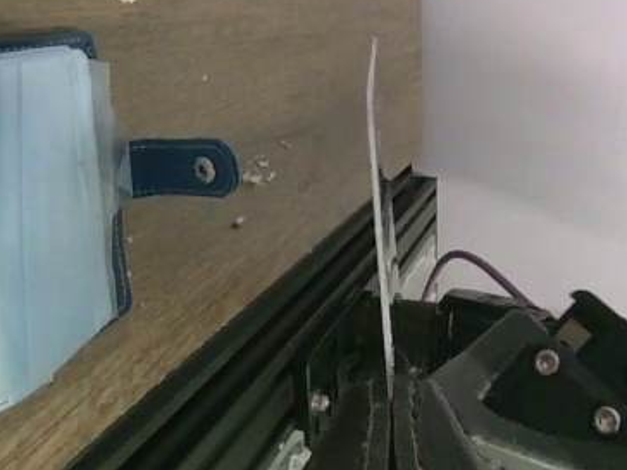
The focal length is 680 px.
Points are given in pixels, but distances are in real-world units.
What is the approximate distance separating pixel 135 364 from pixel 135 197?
0.225 feet

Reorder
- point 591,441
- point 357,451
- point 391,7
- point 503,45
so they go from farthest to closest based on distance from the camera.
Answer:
point 503,45, point 391,7, point 591,441, point 357,451

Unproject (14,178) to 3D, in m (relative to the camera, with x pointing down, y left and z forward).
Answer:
(-0.016, 0.083, 0.197)

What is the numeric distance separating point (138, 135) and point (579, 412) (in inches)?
7.38

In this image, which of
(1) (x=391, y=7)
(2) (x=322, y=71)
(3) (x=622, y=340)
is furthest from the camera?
(1) (x=391, y=7)

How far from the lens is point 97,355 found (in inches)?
10.20

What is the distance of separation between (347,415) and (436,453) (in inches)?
0.55

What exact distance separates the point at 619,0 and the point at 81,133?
0.597 m

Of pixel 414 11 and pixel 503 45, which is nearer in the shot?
pixel 414 11

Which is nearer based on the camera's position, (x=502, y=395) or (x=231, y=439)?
(x=502, y=395)

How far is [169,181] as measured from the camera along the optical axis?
0.817 ft

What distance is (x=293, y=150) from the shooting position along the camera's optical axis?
0.405 m

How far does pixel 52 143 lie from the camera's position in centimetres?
20.8

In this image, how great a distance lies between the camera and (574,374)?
0.579ft

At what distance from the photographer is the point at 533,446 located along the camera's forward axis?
14.5 centimetres

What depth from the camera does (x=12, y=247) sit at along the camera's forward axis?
0.658 feet

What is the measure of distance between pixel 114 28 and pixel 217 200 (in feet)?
0.336

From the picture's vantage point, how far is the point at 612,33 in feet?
2.117

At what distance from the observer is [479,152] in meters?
0.732

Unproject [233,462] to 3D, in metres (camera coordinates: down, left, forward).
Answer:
(0.115, 0.040, 0.361)

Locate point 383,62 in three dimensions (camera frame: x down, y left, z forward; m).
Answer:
(-0.145, -0.059, 0.556)

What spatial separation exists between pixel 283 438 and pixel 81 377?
191 mm

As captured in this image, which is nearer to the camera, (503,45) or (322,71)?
(322,71)
